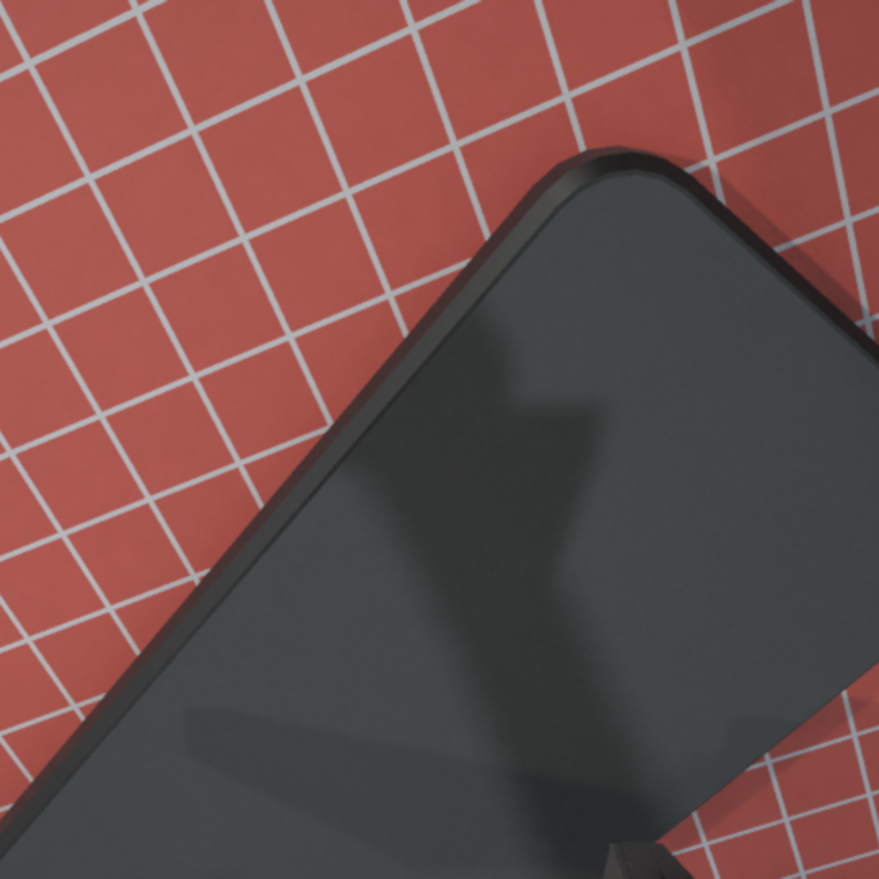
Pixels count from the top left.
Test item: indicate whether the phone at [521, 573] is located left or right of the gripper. right
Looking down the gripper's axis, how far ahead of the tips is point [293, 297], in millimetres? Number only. 35
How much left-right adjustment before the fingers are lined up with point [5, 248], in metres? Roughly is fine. left 0.03
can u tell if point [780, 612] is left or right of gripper right
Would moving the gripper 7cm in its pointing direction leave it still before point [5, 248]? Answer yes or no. no
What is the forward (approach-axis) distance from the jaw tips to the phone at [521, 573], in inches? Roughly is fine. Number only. 1
